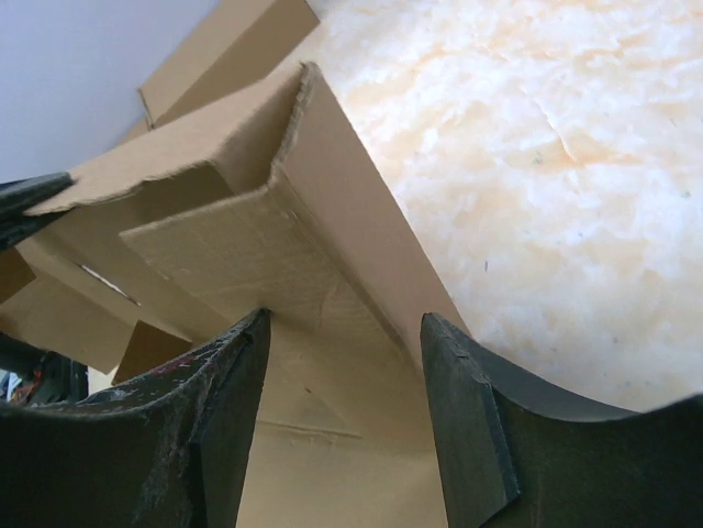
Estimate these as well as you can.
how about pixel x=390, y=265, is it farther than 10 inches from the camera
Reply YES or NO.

NO

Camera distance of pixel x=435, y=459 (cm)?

It's 23.0 centimeters away.

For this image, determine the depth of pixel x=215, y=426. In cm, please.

9.1 centimeters or so.

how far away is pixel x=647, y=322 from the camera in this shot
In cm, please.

It's 20.8 centimeters away.

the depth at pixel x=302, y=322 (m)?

The depth is 0.151 meters.

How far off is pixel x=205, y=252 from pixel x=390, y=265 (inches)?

I'd say 2.5 inches.

